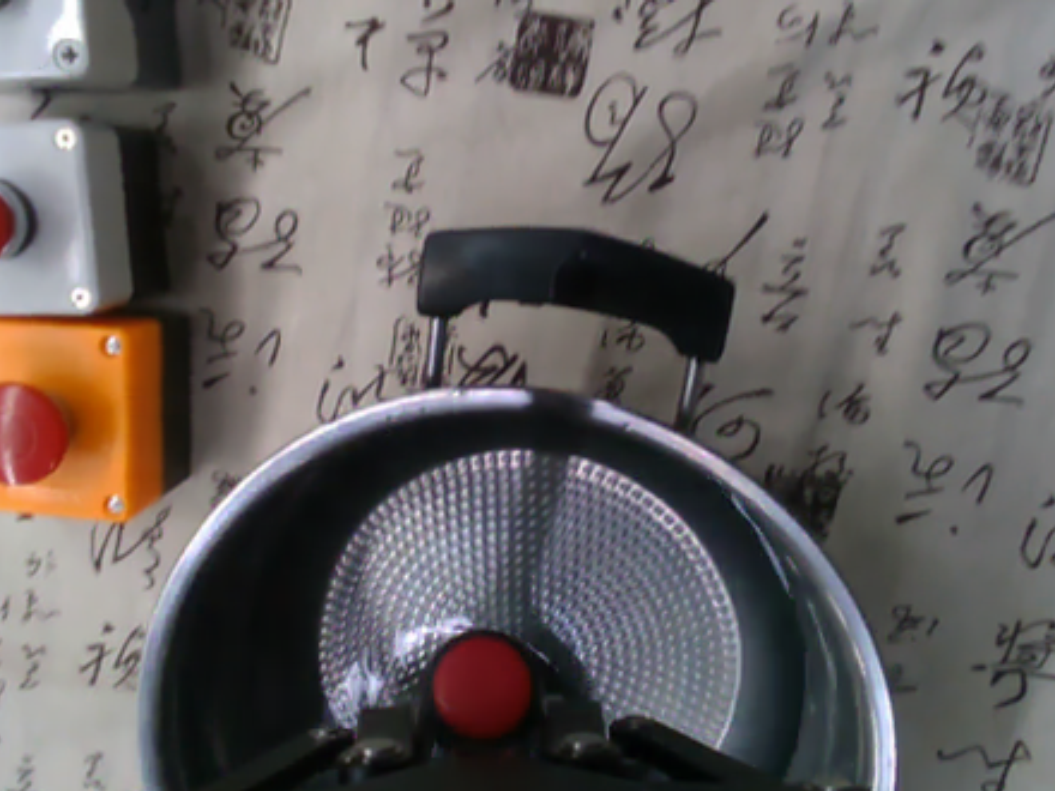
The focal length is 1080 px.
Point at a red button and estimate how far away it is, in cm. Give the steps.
Position in the image: (15, 418)
Opposite edges: (15, 384), (15, 485)
Size in the image = 485 − 384 = 101 px
Actual size ≈ 3.9 cm
Depth = focal length × actual size ÷ size in the image = 1080 × 3.9 ÷ 101 = 41.7 cm
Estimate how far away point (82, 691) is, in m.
0.53
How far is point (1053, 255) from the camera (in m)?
0.43
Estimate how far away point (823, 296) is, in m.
0.45
